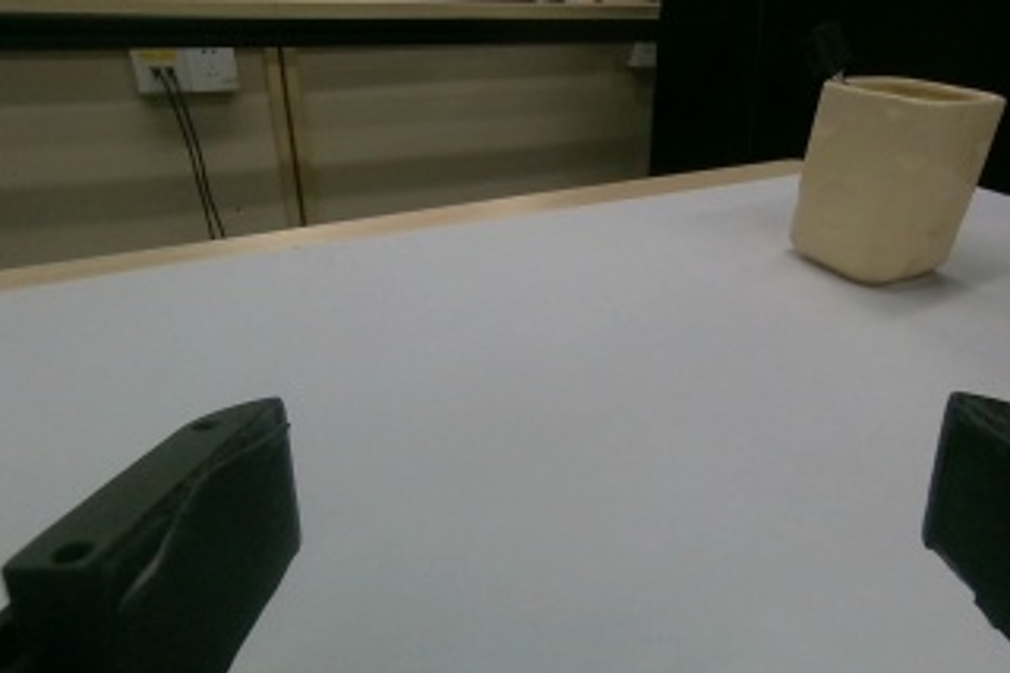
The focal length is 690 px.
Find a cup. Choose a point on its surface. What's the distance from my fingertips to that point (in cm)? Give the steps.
Where the fingertips would meet: pixel (602, 425), depth ≈ 11.4 cm
Cup: pixel (904, 131), depth ≈ 37.2 cm
Ahead = object depth − fingertip depth = 37.2 − 11.4 = 25.8 cm
Right of the fingertips ≈ 18.7 cm
Down from the fingertips ≈ -14.4 cm
Straight-line distance = √(ahead² + right² + down²) = √(25.8² + 18.7² + (-14.4)²) = 35.0 cm
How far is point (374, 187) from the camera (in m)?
1.547
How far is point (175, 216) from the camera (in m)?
1.330
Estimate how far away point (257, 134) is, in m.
1.356
